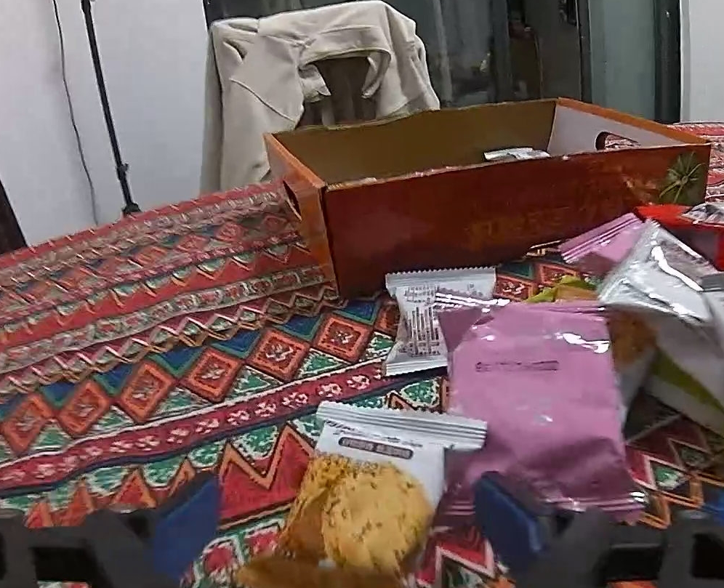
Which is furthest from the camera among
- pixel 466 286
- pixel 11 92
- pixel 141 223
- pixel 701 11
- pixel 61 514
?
pixel 701 11

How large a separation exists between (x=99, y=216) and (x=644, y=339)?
5.611 feet

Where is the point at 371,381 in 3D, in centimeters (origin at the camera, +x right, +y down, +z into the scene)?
(0.5, 4.1, 25.4)

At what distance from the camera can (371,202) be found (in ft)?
0.986

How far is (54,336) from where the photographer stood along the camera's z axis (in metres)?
0.329

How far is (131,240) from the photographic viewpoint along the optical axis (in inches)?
19.06

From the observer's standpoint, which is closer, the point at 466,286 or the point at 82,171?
the point at 466,286

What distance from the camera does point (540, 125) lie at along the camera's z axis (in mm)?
563

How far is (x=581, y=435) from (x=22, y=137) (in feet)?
4.482

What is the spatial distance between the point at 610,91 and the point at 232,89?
202.4 cm

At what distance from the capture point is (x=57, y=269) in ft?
1.468

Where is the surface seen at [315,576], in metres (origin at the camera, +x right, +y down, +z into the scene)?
(-0.013, 0.081, 0.141)

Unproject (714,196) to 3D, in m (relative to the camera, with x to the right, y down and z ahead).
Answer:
(0.352, -0.106, 0.456)

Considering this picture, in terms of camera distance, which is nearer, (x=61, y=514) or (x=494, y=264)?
(x=61, y=514)

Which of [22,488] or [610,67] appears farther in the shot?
[610,67]

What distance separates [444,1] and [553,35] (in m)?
1.372

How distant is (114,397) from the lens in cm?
26.1

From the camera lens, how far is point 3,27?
997mm

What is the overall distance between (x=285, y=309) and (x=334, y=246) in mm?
50

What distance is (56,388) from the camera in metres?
0.273

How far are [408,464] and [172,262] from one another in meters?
0.315

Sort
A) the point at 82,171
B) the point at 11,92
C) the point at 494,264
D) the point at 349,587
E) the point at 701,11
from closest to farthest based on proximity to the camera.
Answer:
the point at 349,587
the point at 494,264
the point at 11,92
the point at 82,171
the point at 701,11

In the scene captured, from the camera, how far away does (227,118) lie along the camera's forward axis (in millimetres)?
1154
